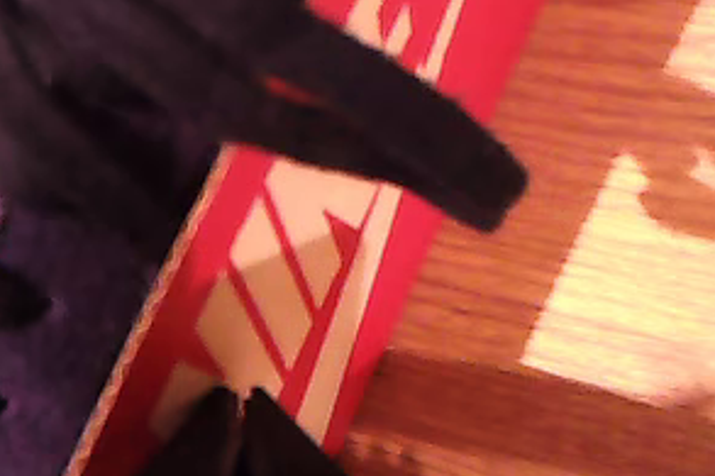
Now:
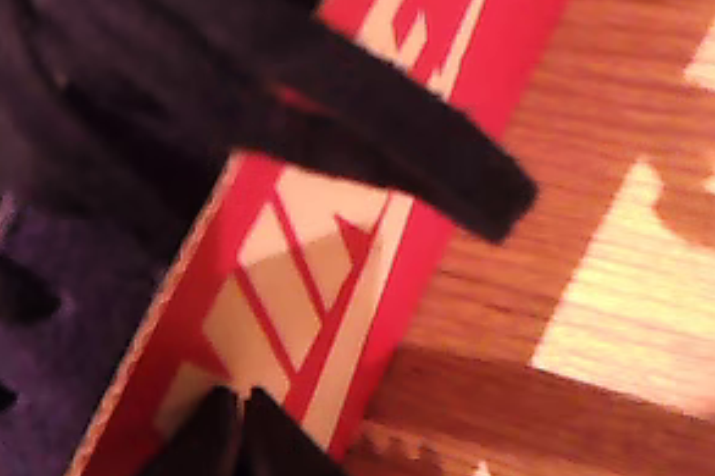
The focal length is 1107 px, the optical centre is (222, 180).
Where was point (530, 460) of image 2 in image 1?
[491, 462]
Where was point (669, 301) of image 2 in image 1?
[626, 301]
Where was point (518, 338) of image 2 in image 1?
[478, 340]
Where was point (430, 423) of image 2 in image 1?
[391, 426]
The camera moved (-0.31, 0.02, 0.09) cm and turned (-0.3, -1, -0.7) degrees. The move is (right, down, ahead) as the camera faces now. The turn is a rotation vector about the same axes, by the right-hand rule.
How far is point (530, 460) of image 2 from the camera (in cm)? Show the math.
In image 1: (491, 462)
Lens distortion: small
With the camera's turn undone = (491, 462) rotated by (0.3, 1, 0.7) degrees = (508, 460)
Parallax in x = 508 - 530 = -22 px
Pixels from centre = 508 - 222 = 286 px
Depth = (focal length × move right - pixels from centre × move ahead) / parallax = (1107 × (-0.31) - 286 × 0.09) / (-22) = (-343.17 - 25.74) / (-22) = -368.91 / (-22) = 16.8 cm
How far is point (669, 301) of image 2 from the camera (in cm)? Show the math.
In image 1: (626, 301)
Lens distortion: small
With the camera's turn undone = (626, 301) rotated by (0.3, 1, 0.7) degrees = (646, 301)
Parallax in x = 646 - 669 = -23 px
Pixels from centre = 646 - 222 = 424 px
Depth = (focal length × move right - pixels from centre × move ahead) / parallax = (1107 × (-0.31) - 424 × 0.09) / (-23) = (-343.17 - 38.16) / (-23) = -381.33 / (-23) = 16.6 cm
